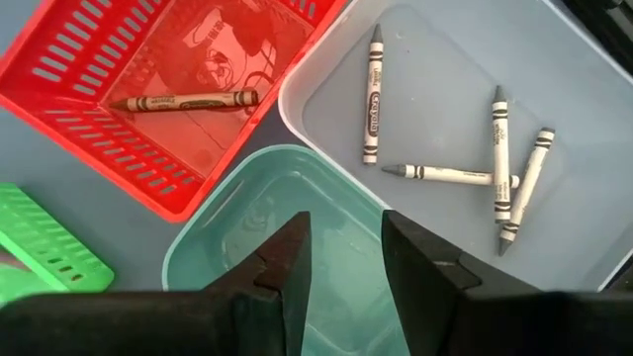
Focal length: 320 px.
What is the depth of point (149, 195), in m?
0.16
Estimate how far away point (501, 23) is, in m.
0.18
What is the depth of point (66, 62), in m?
0.17
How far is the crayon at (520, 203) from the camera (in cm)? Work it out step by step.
Physical size ≈ 8.9 cm
Edge pixels: (500, 255), (549, 129)
Apparent size = √((549 - 500)² + (255 - 129)²) = 135 px
Distance from the camera = focal length × physical size / apparent size = 320 × 8.9 / 135 = 21.1 cm
